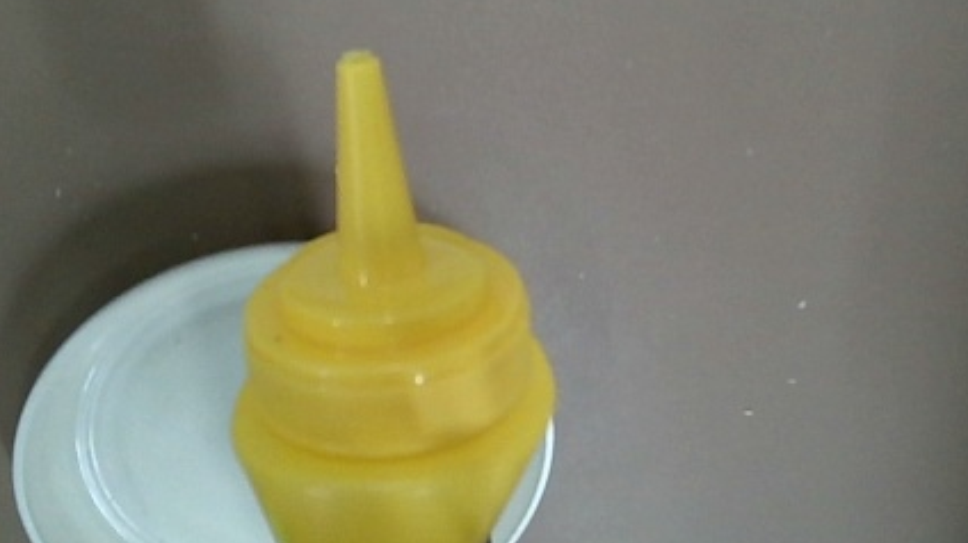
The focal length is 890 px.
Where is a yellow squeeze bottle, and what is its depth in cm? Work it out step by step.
Pixel: (393, 409)
Opposite edges: (247, 379), (521, 469)
Apparent size = sqrt((521 - 247)^2 + (469 - 379)^2) = 288 px
True size ≈ 3.7 cm
Depth = focal length * true size / apparent size = 890 * 3.7 / 288 = 11.4 cm
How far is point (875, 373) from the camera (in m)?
0.400
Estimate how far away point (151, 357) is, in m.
0.319
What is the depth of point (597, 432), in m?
0.385
